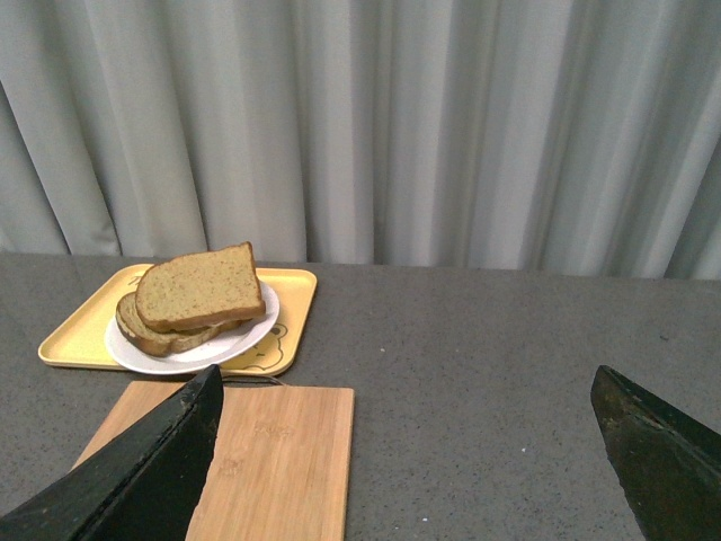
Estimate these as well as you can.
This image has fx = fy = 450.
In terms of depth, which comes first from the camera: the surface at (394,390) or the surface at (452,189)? the surface at (394,390)
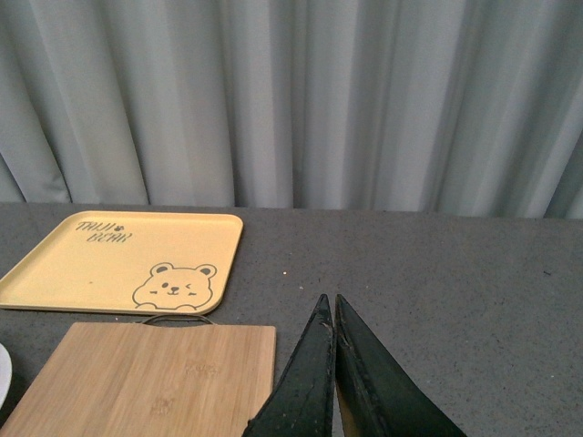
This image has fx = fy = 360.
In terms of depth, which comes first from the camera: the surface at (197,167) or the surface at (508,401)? the surface at (508,401)
